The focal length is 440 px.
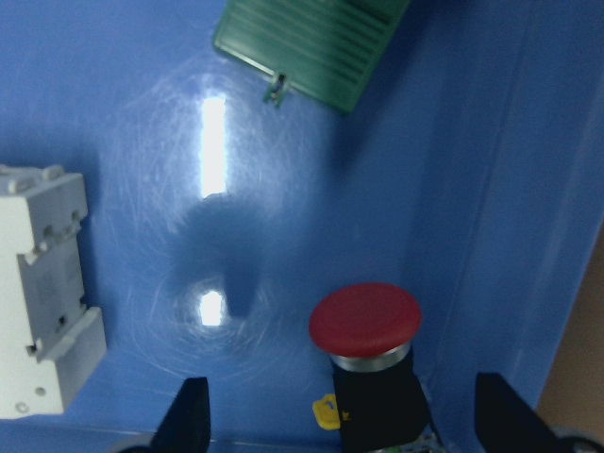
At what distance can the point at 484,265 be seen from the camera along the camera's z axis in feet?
0.531

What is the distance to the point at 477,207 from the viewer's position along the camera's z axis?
0.160 metres

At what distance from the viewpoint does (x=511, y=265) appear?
15.3 centimetres

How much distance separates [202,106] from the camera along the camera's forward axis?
0.484ft

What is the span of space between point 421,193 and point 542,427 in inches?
3.20

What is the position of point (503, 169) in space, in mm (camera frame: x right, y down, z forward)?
(70, -21, 154)

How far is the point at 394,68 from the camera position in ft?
0.478

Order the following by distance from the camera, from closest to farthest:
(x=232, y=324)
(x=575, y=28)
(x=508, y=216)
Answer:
(x=575, y=28)
(x=508, y=216)
(x=232, y=324)

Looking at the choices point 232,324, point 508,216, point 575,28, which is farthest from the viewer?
point 232,324

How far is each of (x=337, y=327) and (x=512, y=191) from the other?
7.7 cm

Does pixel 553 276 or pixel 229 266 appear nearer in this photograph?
pixel 553 276

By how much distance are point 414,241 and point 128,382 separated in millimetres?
130

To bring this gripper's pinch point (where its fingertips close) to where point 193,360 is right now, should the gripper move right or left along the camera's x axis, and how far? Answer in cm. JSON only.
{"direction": "left", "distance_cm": 5.8}

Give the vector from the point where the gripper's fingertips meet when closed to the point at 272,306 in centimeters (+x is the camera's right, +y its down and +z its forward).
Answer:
(-2.5, -2.7, 1.2)

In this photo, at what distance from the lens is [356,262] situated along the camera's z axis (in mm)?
167

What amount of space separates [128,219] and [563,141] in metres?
0.149

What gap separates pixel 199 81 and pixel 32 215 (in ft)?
0.214

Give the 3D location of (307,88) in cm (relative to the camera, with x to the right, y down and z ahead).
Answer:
(0.1, -3.9, 12.1)

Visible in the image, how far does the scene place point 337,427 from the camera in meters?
0.162

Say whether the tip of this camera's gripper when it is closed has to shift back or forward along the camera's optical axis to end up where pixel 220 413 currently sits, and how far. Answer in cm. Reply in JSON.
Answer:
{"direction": "forward", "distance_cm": 2.8}

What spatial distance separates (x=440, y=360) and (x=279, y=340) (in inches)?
2.62

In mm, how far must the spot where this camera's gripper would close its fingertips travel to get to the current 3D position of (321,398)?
31

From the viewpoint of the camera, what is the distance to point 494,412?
13.1cm

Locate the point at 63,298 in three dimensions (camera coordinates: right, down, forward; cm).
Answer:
(-8.3, 2.4, 15.1)

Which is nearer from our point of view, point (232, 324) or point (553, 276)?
point (553, 276)

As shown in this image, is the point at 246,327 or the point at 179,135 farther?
the point at 246,327

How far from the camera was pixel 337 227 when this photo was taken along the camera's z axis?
6.42 inches
